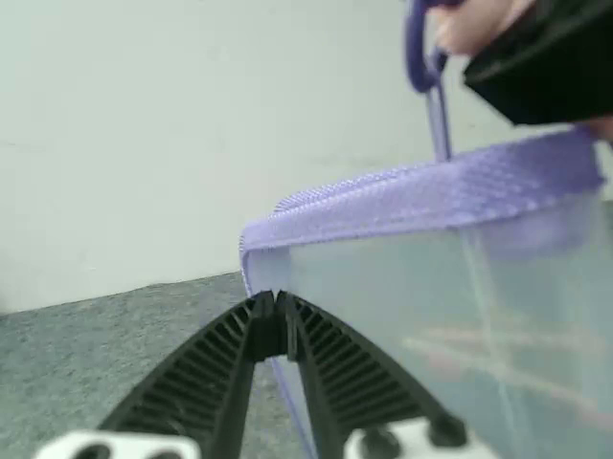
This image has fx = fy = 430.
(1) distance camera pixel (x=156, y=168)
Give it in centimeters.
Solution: approximately 59.2cm
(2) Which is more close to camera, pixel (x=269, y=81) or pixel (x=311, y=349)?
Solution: pixel (x=311, y=349)
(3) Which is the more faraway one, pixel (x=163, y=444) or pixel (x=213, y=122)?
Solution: pixel (x=213, y=122)
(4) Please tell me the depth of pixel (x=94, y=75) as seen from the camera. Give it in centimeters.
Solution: approximately 54.3cm
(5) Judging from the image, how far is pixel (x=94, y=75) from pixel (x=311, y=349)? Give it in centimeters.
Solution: approximately 56.0cm
